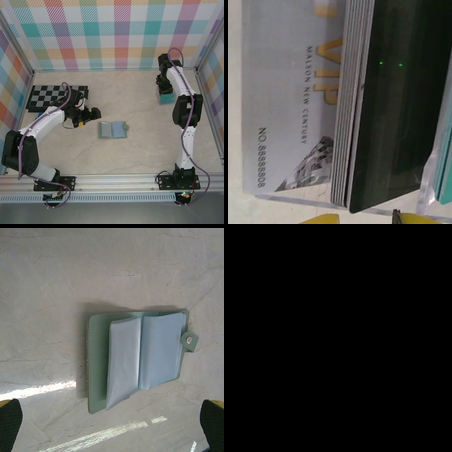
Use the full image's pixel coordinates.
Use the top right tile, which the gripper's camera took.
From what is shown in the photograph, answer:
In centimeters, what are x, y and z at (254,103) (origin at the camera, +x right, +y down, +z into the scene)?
(-3.0, -0.3, 11.4)

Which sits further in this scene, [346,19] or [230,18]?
[230,18]

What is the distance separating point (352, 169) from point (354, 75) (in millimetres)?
33

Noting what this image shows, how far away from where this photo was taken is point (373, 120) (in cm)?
11.0

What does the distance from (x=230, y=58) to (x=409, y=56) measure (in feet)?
0.40

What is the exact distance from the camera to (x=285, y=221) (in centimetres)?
21.2

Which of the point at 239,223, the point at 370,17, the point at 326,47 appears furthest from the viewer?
the point at 239,223

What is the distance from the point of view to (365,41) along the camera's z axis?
100mm

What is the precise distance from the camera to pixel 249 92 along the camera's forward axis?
4.43 inches

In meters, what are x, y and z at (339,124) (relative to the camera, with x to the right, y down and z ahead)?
(0.000, 0.004, 0.113)

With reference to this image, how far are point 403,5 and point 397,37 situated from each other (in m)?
0.01

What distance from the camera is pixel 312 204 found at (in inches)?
7.94

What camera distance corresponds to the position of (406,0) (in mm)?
101

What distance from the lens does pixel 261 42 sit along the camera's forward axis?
0.356 feet

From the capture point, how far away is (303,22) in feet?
0.37

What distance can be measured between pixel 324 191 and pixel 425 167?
3.58 inches
